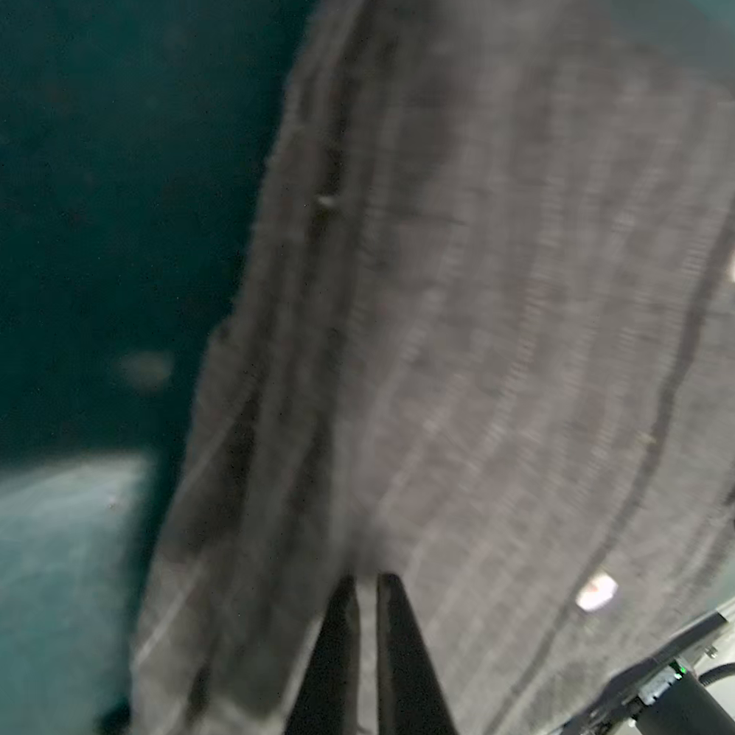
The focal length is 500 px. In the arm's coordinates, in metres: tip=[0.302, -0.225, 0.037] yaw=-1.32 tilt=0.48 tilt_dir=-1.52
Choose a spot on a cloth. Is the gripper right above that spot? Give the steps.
Cloth: pixel (500, 404)
Where the gripper would land: (305, 500)
Offset right in the picture: about 0.031 m
Offset up in the picture: about 0.035 m
Picture right, in the arm's axes = (cos(yaw), sin(yaw)) = (cos(-1.32), sin(-1.32)) = (0.248, -0.969)
Picture up, in the arm's axes = (-sin(yaw), cos(yaw)) = (0.969, 0.248)
Move = offset right * picture right + offset up * picture up = 0.031 * (0.248, -0.969) + 0.035 * (0.969, 0.248) = (0.042, -0.021) m
Target = tip + move = (0.302, -0.225) + (0.042, -0.021) = (0.344, -0.246) m
Distance to move = sqrt(0.042^2 + (-0.021)^2) = 0.047 m
Lined up (within 0.02 m)? 0.047 >= 0.02, so no
